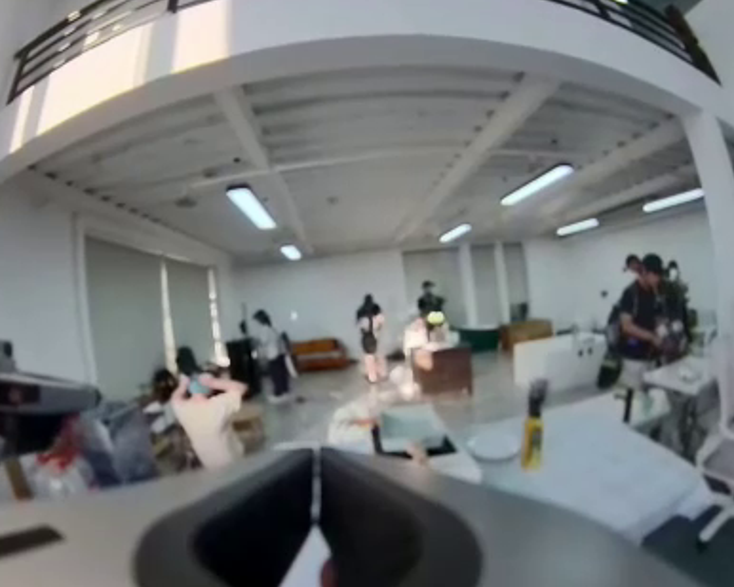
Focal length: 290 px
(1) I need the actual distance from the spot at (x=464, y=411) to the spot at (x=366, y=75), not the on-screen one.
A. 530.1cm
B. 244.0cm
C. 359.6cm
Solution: C.
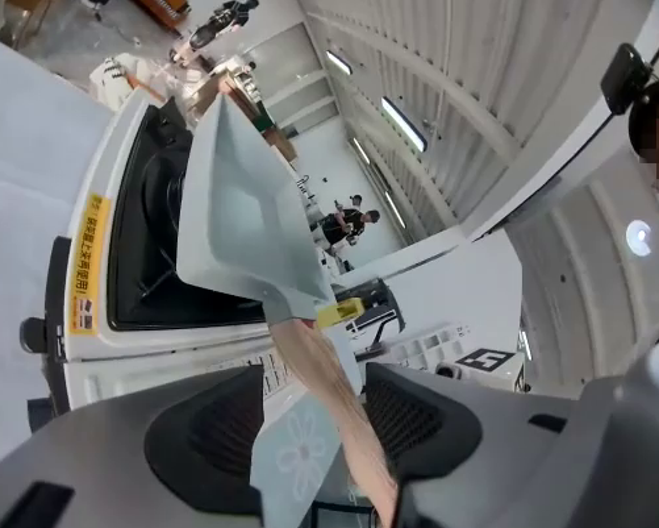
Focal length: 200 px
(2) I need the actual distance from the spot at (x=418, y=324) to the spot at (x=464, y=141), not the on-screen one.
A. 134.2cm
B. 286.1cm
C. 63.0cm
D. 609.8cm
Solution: B.
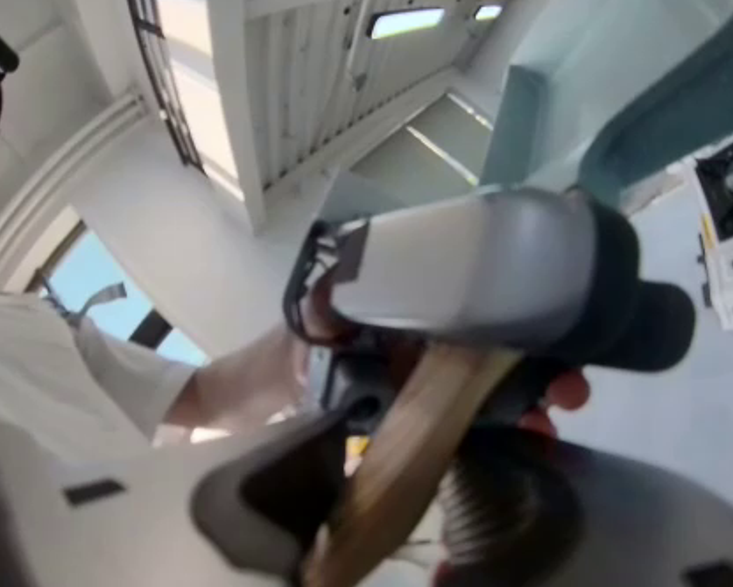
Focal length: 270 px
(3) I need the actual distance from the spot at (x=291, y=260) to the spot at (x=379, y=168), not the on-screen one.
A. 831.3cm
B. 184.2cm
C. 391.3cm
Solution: B.
